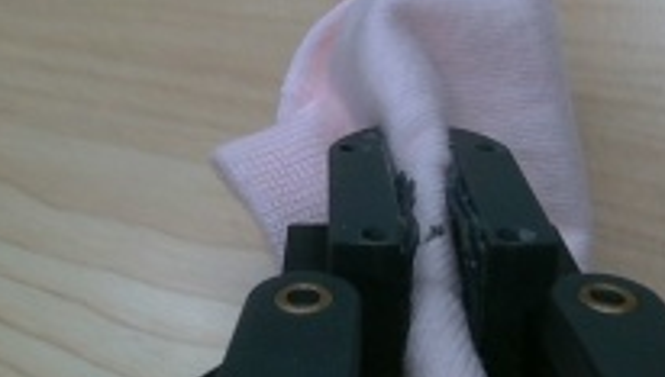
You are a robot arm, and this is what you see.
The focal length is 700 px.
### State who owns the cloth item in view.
Can't tell from the photo

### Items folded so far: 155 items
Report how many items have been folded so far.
155 items

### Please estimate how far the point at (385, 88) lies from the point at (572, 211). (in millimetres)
42 mm.

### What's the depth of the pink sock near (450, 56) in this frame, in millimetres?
123 mm.

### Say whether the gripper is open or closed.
Mostly closed, pinching some fabric

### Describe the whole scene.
A black two-fingered gripper pinches a fold of pale pink fabric between its jaws. The fabric rests over a light surface with a wood-grain pattern, and the image is slightly blurry.

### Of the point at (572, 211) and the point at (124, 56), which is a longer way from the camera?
The point at (124, 56).

